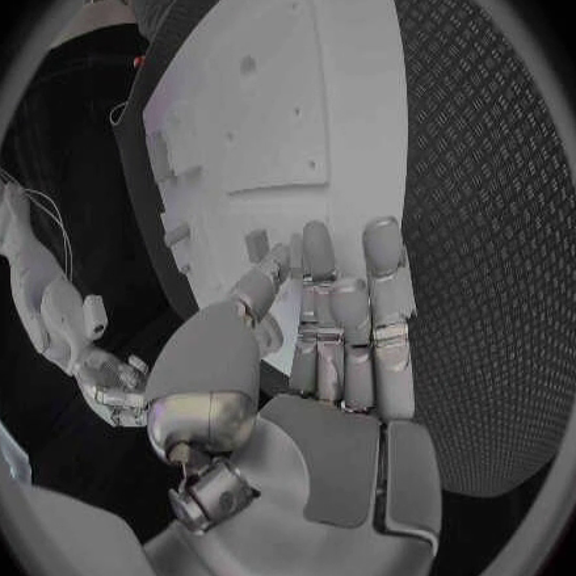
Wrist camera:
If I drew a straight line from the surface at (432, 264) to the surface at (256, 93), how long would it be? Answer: 6.4 inches
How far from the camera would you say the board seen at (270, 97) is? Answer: 3.9 inches
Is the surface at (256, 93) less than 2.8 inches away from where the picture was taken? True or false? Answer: false
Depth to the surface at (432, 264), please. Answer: 3.9 inches
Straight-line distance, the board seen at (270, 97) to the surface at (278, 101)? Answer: 0.3 inches
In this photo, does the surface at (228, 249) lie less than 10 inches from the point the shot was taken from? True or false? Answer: true
